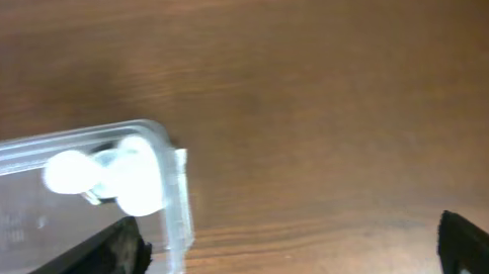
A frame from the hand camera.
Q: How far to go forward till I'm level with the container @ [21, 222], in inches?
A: 7.2 in from the fingertips.
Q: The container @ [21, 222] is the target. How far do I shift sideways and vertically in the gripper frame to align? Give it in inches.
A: Go 10.3 in left and 6.5 in down.
